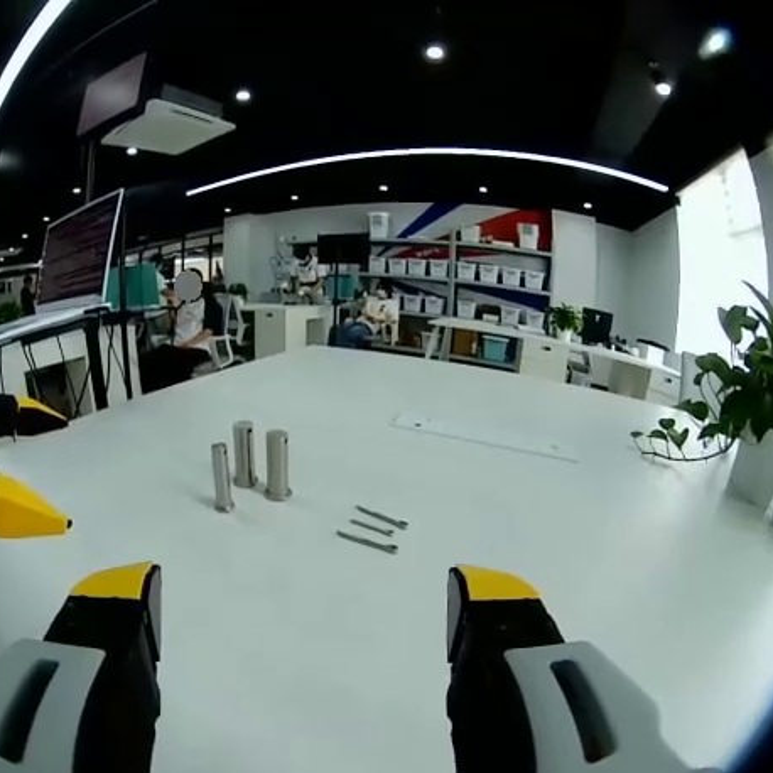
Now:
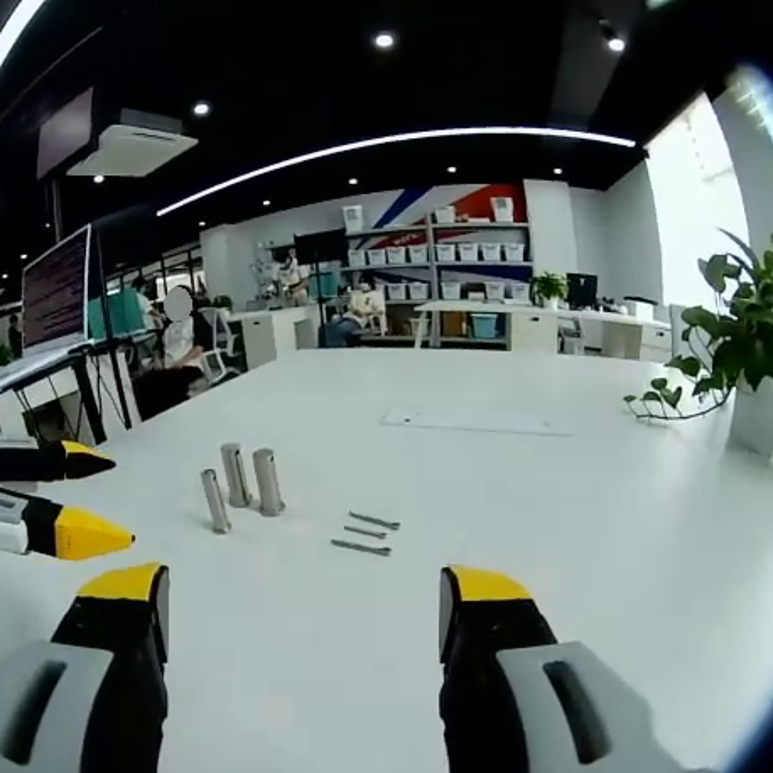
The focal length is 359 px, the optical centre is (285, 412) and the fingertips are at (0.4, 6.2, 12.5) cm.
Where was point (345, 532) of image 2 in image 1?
[351, 525]
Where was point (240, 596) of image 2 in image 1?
[239, 578]
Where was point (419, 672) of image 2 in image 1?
[423, 673]
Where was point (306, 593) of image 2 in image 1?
[308, 582]
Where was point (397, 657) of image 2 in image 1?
[402, 655]
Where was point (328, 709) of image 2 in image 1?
[327, 704]
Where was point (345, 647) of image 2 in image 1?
[347, 641]
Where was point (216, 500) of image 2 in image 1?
[223, 476]
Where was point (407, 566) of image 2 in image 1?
[412, 566]
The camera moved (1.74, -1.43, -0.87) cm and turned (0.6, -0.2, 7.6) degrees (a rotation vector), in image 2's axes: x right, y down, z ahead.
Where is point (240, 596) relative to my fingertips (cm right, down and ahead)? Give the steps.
Same point in image 1: (239, 578)
Lens distortion: too large to triangulate
Depth ≈ 24.0 cm
Right of the camera ≈ -3.4 cm
Down from the camera ≈ 13.7 cm
From the fingertips = (right, down, depth) - fingertips = (-3.4, 13.7, 24.0) - (0.4, 6.2, 12.5) = (-3.8, 7.5, 11.5) cm
Would closing now pinch that exact spot? no
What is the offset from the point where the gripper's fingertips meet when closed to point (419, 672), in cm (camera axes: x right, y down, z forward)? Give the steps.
Same point in image 1: (423, 673)
Lens distortion: too large to triangulate
Depth ≈ 15.7 cm
Right of the camera ≈ 7.8 cm
Down from the camera ≈ 15.1 cm
From the fingertips = (right, down, depth) - fingertips = (7.8, 15.1, 15.7) - (0.4, 6.2, 12.5) = (7.4, 8.9, 3.2) cm
Would closing now pinch that exact spot? no
